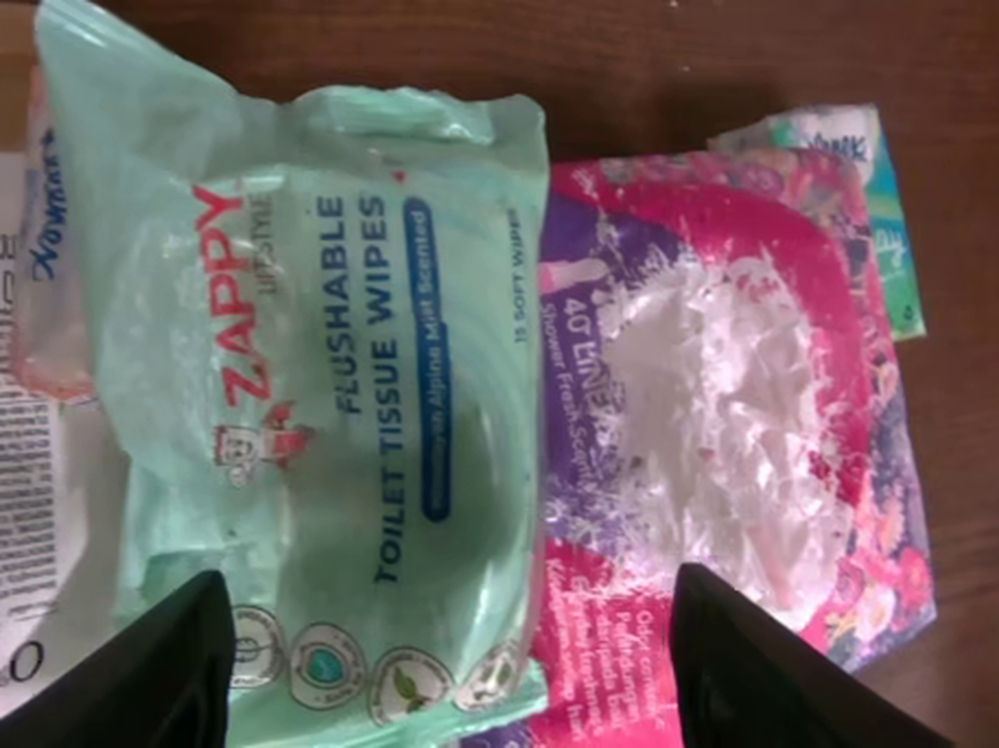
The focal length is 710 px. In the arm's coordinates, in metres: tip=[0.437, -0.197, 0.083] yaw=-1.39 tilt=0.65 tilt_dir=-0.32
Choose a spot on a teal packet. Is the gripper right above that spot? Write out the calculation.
Teal packet: pixel (307, 232)
Spot straight below the gripper: (422, 588)
Offset right in the picture ≈ -0.020 m
Offset up in the picture ≈ 0.050 m
Picture right, in the arm's axes = (cos(yaw), sin(yaw)) = (cos(-1.39), sin(-1.39)) = (0.180, -0.984)
Picture up, in the arm's axes = (-sin(yaw), cos(yaw)) = (0.984, 0.180)
Move = offset right · picture right + offset up · picture up = -0.020 · (0.180, -0.984) + 0.050 · (0.984, 0.180) = (0.046, 0.029) m
Target = tip + move = (0.437, -0.197) + (0.046, 0.029) = (0.483, -0.168) m
Distance to move = √(0.046² + 0.029²) = 0.054 m
Lined up (within 0.02 m)? 0.054 ≥ 0.02, so no
